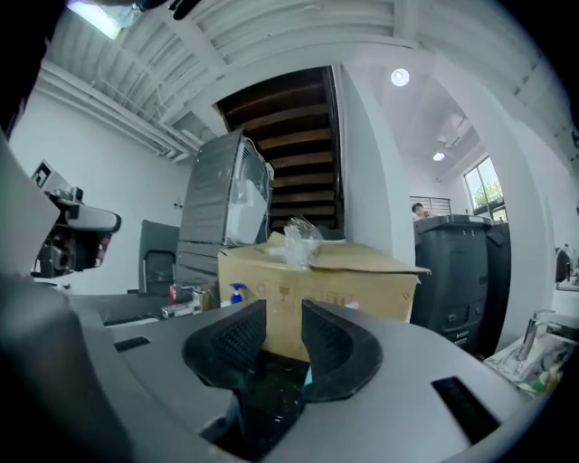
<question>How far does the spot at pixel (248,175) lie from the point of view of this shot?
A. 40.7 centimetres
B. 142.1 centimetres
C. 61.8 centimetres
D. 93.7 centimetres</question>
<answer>D</answer>
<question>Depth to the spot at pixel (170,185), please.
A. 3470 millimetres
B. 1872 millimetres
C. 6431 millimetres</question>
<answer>B</answer>
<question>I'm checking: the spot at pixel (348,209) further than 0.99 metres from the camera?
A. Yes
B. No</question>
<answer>A</answer>
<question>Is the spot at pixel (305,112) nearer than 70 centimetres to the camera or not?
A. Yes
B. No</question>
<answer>B</answer>
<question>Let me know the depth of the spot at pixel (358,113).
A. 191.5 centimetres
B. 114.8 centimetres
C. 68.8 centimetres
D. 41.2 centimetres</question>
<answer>C</answer>
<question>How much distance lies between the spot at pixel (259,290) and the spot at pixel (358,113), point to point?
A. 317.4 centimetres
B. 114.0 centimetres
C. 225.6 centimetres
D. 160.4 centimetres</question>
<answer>B</answer>
